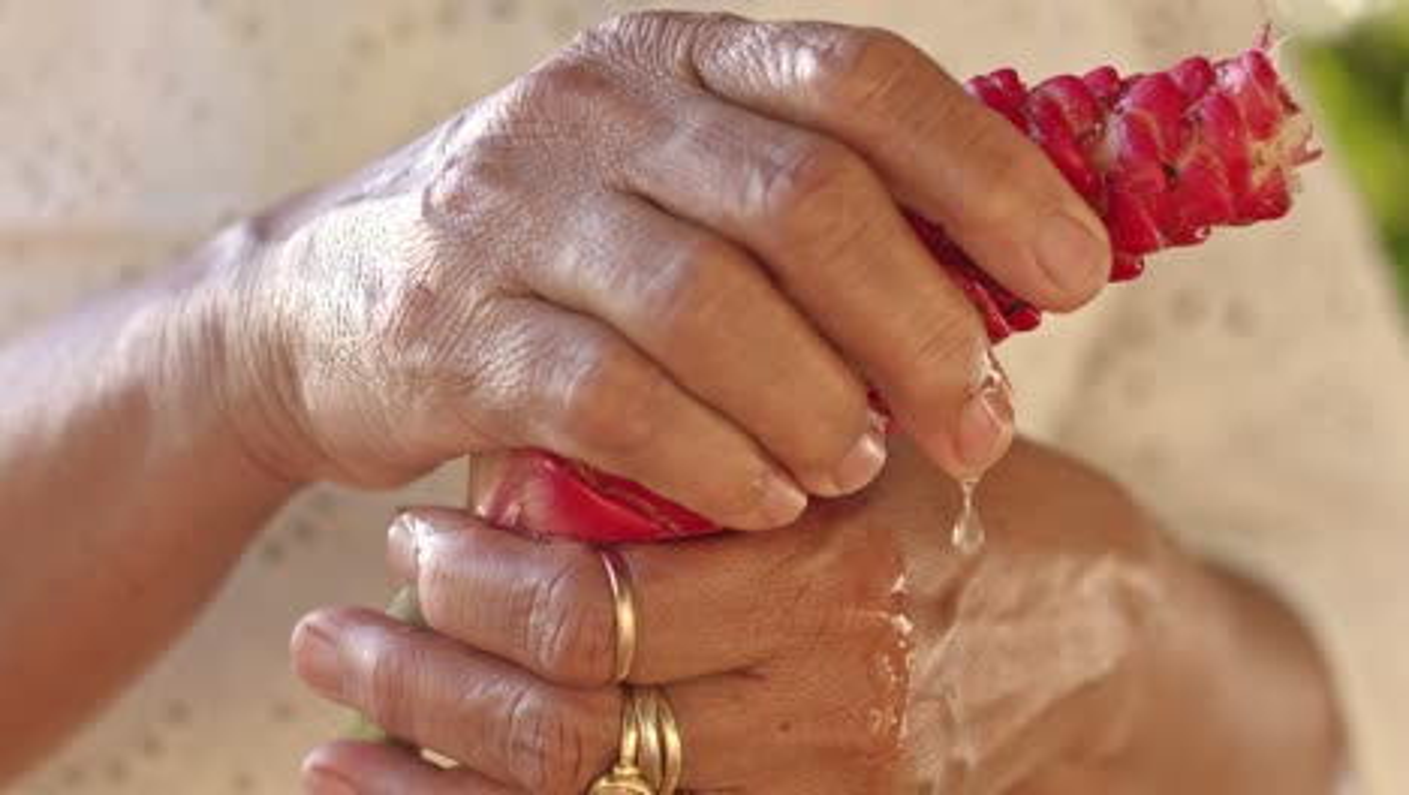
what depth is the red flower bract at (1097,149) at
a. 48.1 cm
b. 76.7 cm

a

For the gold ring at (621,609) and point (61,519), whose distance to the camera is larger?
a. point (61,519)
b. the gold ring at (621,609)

a

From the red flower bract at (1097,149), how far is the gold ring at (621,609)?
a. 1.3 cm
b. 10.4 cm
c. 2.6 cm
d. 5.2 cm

b

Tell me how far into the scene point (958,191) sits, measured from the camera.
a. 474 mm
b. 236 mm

a

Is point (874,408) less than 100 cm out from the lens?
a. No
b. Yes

b

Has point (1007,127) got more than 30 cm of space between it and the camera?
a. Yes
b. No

a

